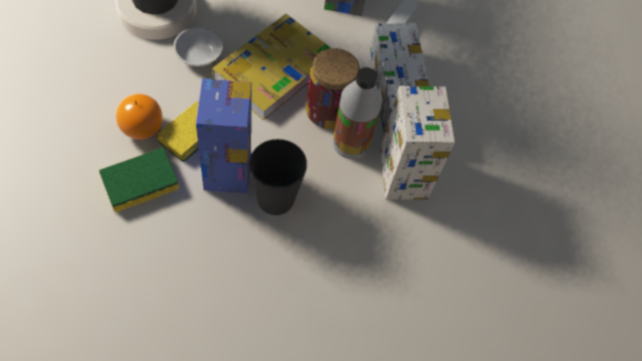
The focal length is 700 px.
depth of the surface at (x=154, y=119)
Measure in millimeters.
Its depth is about 1094 mm.

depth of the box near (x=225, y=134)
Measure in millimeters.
Its depth is about 957 mm.

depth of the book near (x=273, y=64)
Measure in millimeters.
Its depth is about 1199 mm.

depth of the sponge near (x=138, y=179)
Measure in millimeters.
Its depth is about 1070 mm.

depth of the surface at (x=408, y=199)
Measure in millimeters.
Its depth is about 1124 mm.

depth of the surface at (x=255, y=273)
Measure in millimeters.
Its depth is about 1041 mm.

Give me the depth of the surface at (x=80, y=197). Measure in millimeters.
Approximately 1075 mm.

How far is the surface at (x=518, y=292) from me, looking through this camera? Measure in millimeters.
Around 1065 mm.

